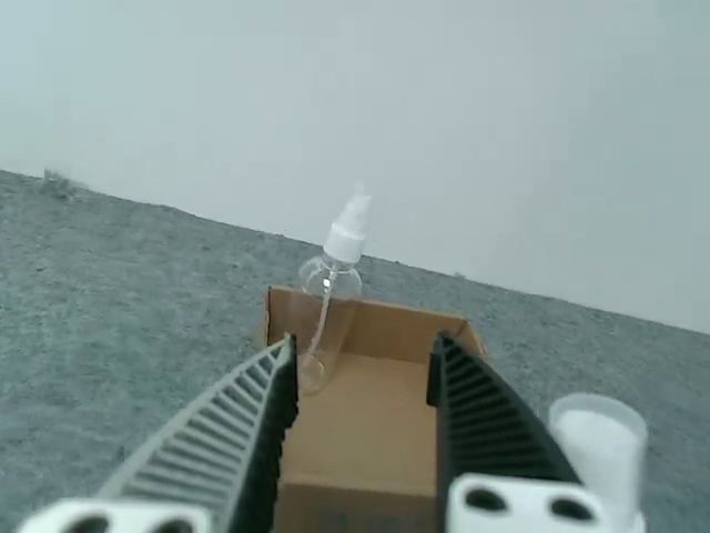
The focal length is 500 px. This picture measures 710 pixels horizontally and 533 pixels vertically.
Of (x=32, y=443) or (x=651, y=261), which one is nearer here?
(x=32, y=443)

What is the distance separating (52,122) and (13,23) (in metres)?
0.080

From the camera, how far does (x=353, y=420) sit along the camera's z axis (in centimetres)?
33.4

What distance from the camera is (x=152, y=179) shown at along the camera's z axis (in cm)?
46.9

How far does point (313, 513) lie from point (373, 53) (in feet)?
1.133

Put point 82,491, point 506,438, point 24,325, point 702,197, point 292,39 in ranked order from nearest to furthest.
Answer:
point 506,438 → point 82,491 → point 24,325 → point 292,39 → point 702,197

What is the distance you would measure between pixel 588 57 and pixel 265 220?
323 mm

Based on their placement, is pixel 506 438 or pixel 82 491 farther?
pixel 82 491

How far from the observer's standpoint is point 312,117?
1.453 feet

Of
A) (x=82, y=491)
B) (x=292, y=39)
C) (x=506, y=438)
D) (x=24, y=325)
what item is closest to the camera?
(x=506, y=438)

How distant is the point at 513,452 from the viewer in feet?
0.284

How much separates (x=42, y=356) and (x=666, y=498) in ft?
1.423

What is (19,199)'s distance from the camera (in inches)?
16.82

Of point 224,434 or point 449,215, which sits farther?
point 449,215

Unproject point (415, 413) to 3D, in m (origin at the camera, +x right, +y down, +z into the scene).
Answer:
(0.044, 0.102, 0.355)

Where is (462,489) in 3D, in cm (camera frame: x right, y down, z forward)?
(1.6, 3.2, 7.4)

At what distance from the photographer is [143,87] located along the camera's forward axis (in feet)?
1.389

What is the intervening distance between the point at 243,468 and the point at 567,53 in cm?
44.5

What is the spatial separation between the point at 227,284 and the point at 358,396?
5.80 inches

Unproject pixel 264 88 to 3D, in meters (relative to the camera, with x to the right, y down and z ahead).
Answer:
(-0.076, -0.155, 0.428)

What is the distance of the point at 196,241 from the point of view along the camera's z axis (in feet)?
1.490

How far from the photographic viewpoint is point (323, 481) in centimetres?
22.9

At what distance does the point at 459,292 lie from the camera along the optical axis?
520mm
